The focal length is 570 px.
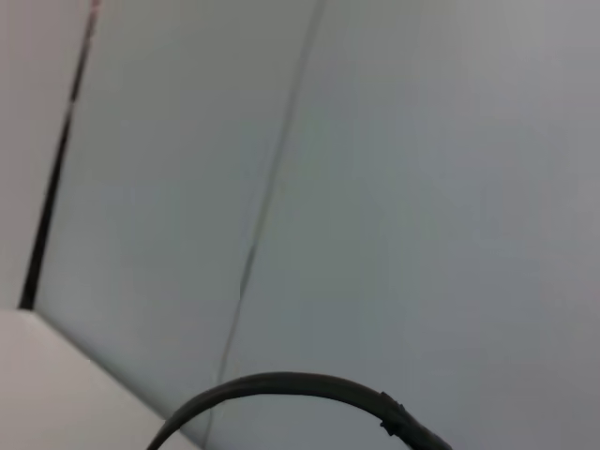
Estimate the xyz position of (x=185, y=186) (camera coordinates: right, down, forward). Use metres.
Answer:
(-0.134, -0.044, 0.627)

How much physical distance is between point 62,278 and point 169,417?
0.945 ft

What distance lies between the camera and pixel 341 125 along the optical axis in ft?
1.63

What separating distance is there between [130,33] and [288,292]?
0.41m

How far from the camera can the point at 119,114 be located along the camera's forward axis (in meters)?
0.72

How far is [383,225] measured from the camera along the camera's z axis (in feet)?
1.52

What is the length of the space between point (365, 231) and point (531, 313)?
0.478 ft

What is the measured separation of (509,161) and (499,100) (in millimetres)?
45

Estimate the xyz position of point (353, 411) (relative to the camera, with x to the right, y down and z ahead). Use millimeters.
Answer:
(39, 152, 468)

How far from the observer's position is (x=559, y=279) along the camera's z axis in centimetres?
37.5

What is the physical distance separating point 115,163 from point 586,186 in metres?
0.55

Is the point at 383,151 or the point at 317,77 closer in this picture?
the point at 383,151

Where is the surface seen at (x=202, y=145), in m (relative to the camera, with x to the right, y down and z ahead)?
(-0.111, -0.087, 0.613)

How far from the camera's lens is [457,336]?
0.42 m

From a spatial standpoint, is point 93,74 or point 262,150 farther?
point 93,74

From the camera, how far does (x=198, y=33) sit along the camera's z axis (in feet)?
2.07

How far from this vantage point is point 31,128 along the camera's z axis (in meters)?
0.74

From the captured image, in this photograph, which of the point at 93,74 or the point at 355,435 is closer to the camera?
the point at 355,435

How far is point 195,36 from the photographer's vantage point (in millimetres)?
633

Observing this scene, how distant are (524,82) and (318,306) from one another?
0.24m

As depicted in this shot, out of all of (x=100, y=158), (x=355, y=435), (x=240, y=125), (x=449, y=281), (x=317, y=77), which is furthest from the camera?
(x=100, y=158)

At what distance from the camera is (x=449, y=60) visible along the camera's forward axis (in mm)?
436

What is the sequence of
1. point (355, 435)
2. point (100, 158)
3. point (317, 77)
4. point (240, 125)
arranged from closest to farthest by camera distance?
1. point (355, 435)
2. point (317, 77)
3. point (240, 125)
4. point (100, 158)
